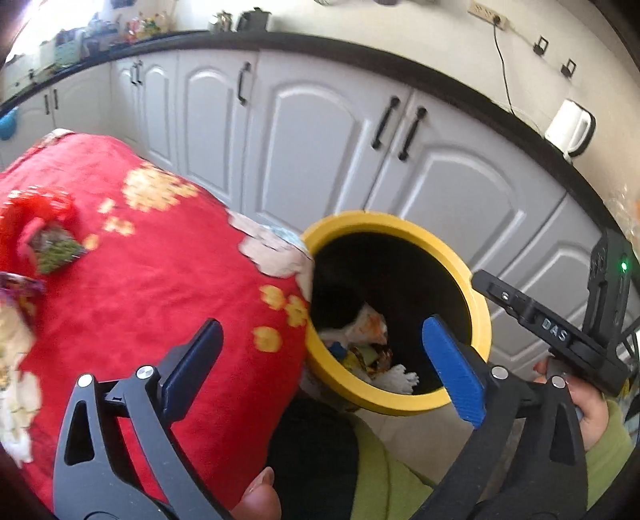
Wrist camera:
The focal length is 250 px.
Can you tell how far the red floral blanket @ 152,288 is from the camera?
about 14.2 centimetres
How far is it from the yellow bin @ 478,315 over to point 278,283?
about 26.7 centimetres
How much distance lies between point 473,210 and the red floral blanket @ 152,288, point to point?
about 56.2 centimetres
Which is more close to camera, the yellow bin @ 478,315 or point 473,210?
the yellow bin @ 478,315
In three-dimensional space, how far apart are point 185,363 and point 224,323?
about 6.9 centimetres
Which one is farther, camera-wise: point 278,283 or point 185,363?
point 278,283
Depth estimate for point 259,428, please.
about 12.4 centimetres
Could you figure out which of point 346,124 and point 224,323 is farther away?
point 346,124
